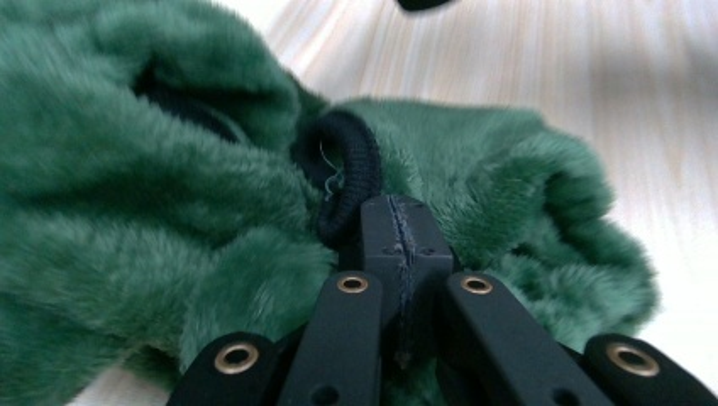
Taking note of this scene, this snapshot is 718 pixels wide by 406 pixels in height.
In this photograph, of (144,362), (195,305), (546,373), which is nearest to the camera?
(546,373)

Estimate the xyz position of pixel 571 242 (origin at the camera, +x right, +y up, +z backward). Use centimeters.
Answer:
(6.5, -1.2, -11.2)

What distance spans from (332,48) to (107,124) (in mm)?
160

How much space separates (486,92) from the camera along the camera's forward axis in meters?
0.204

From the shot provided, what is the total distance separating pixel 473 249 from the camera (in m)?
0.109

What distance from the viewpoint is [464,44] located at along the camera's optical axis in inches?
8.78

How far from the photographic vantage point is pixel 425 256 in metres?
0.078

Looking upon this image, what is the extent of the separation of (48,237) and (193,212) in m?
0.027

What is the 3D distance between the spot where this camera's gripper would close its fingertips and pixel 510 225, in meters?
0.035

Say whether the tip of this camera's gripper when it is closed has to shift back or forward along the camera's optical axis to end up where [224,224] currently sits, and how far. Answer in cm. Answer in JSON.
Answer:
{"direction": "back", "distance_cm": 2.4}

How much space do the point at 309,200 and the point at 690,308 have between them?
0.526 feet

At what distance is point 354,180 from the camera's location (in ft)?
0.329

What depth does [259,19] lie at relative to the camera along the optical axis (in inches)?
8.67

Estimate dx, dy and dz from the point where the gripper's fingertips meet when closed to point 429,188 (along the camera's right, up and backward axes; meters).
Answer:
(0.013, 0.012, -0.003)

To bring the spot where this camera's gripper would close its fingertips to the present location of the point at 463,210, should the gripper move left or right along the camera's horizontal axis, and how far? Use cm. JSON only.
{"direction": "right", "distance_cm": 2.1}

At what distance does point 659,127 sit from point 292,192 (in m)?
0.213

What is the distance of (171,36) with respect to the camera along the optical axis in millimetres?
87

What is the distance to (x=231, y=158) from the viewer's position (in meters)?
0.086

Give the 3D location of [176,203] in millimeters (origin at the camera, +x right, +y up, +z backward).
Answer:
(-41, 0, -83)

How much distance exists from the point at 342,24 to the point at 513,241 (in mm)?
175

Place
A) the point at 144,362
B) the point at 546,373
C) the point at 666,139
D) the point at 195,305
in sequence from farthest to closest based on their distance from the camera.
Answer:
the point at 666,139, the point at 144,362, the point at 195,305, the point at 546,373

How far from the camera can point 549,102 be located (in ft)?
0.669

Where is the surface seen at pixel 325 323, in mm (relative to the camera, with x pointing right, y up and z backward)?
(-5, -20, -60)

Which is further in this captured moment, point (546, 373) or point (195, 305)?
point (195, 305)

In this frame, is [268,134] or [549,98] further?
[549,98]

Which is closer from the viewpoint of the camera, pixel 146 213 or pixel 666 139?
pixel 146 213

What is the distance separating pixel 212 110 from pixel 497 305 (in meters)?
0.083
